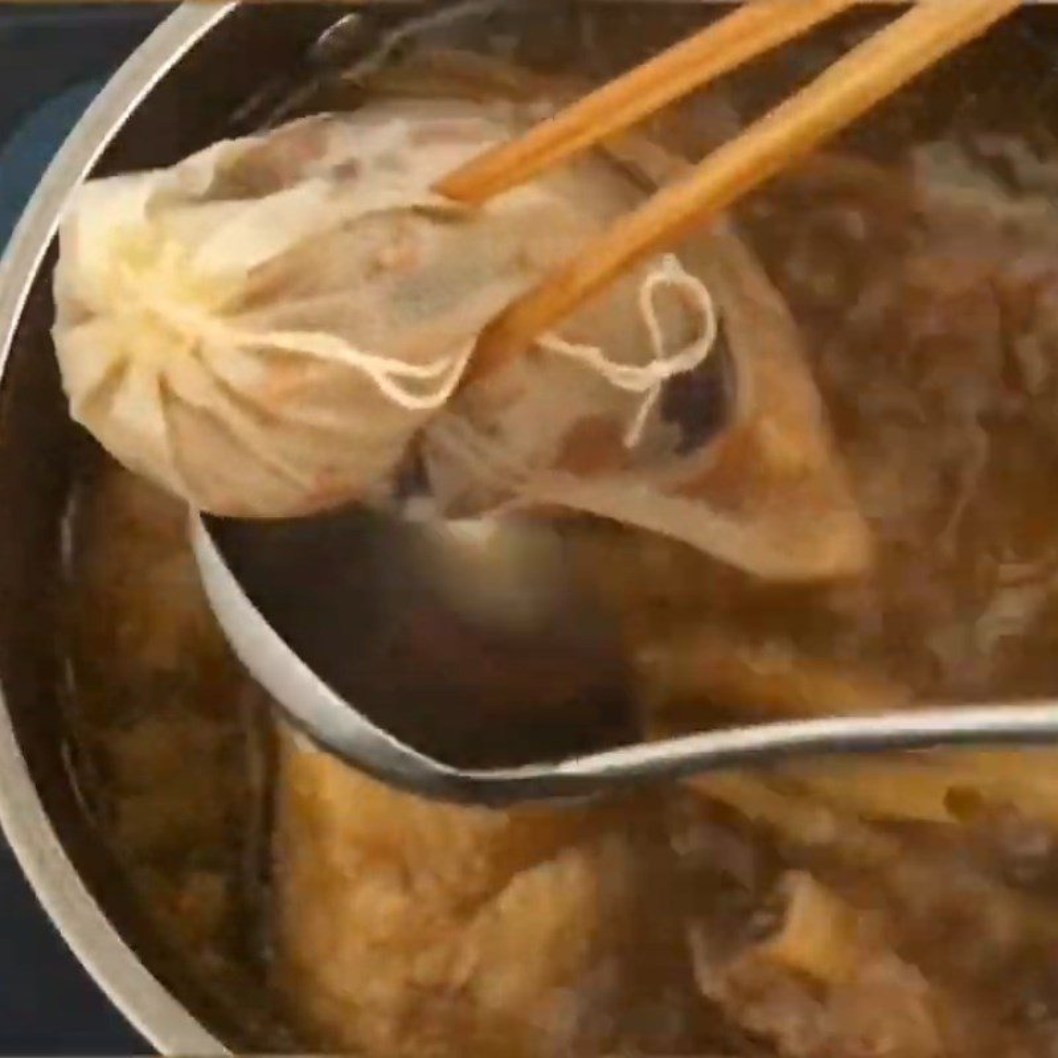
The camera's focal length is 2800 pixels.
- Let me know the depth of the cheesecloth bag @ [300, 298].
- 44.2 centimeters from the camera.
